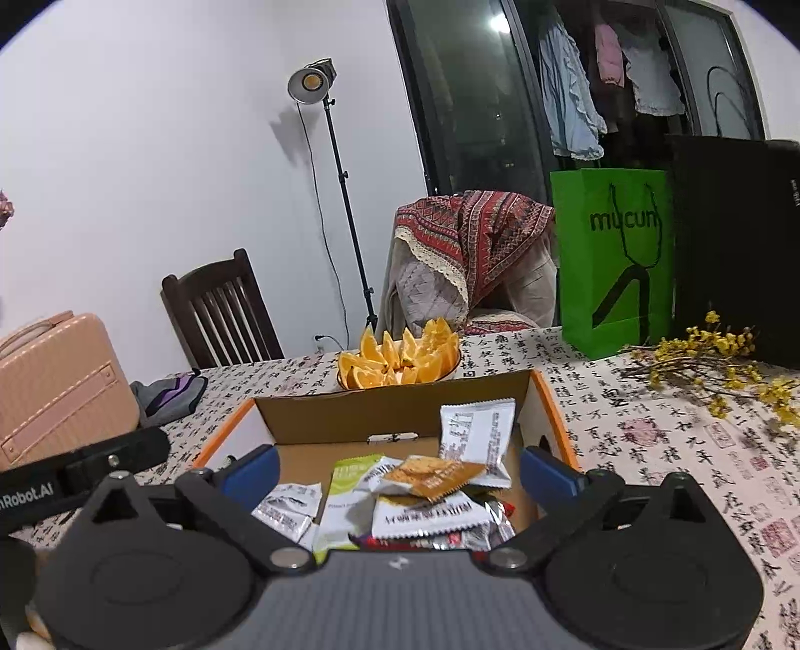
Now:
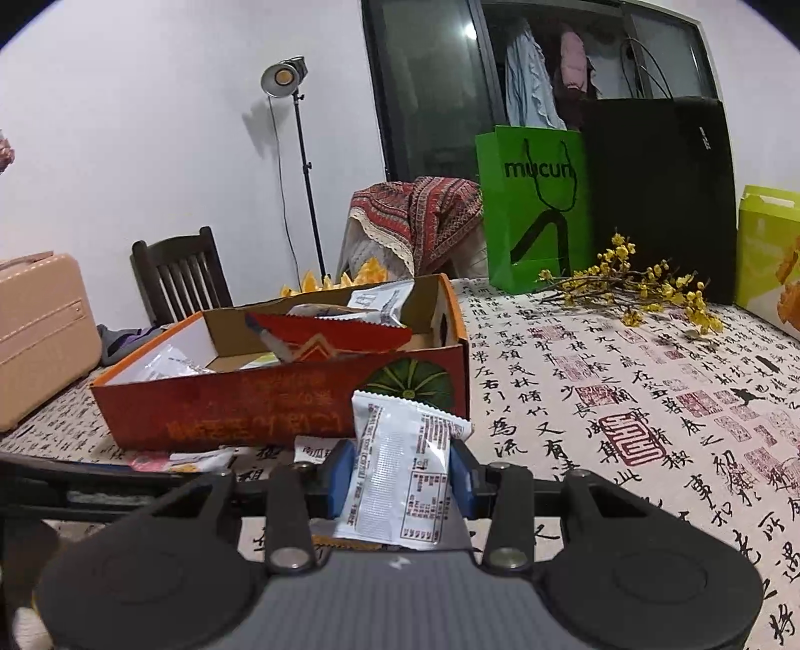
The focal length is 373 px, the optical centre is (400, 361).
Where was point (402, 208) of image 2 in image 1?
[451, 227]
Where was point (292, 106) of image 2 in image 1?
[323, 111]
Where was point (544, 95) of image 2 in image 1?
[581, 91]
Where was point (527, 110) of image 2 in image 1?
[565, 107]
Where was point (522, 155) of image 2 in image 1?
[608, 204]
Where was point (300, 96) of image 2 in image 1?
[331, 101]
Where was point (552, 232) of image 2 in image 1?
[634, 290]
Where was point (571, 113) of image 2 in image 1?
[608, 108]
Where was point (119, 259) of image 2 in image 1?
[149, 297]
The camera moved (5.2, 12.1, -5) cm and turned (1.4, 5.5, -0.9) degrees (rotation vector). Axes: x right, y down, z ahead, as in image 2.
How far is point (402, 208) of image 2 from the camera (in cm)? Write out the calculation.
Same point in image 1: (451, 227)
Lens distortion: too large to triangulate
Depth ≈ 117.9 cm
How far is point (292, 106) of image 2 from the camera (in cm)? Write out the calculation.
Same point in image 1: (323, 111)
Lens distortion: too large to triangulate
Depth ≈ 149.9 cm
